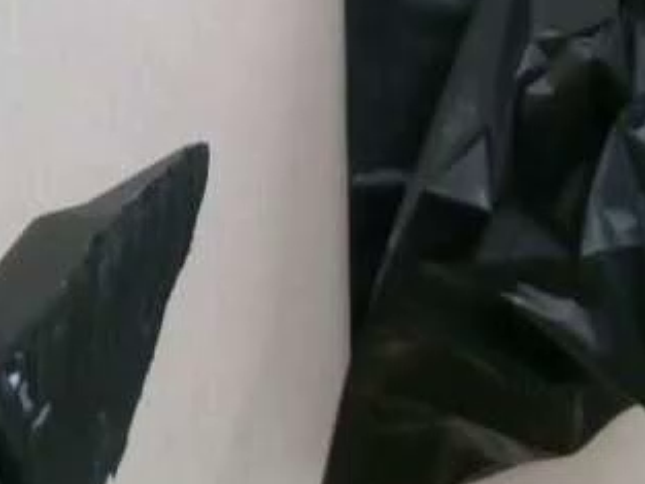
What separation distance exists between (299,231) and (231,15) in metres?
0.118

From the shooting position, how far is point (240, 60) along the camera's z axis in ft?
1.392

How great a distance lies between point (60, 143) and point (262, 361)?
6.67 inches

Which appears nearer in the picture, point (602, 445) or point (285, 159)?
point (285, 159)

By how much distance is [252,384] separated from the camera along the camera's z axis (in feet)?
1.590

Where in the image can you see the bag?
(584, 122)

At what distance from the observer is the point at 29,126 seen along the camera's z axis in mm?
409

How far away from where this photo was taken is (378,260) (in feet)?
1.390

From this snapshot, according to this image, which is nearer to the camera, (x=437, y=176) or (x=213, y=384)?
(x=437, y=176)

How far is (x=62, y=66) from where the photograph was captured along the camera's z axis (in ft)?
1.325

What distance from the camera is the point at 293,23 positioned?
0.426 m

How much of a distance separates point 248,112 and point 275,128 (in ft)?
0.063

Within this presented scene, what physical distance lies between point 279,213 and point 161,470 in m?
0.157

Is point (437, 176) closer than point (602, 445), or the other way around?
point (437, 176)

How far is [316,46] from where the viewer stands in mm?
432

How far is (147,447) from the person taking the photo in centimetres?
48.0

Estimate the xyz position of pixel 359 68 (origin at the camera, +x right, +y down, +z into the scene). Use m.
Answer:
(0.024, -0.078, 0.400)

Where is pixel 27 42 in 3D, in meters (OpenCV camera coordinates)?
(-0.165, -0.086, 0.396)
